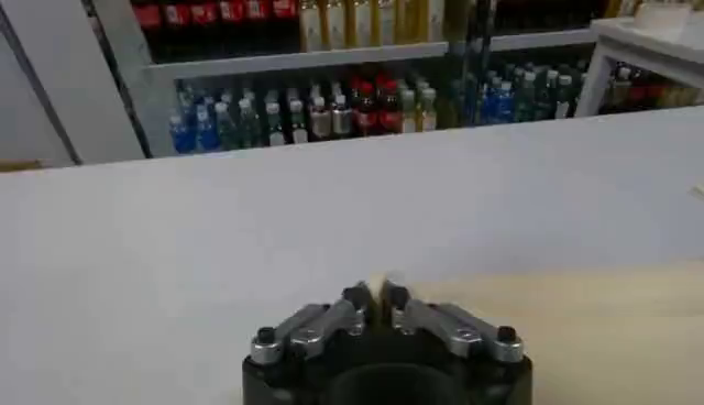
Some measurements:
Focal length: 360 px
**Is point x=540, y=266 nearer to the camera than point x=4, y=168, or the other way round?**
Point x=540, y=266

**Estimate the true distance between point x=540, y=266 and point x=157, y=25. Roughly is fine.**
1104 millimetres

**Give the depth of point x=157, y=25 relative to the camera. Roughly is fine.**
965 millimetres

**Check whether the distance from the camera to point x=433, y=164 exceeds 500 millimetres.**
No

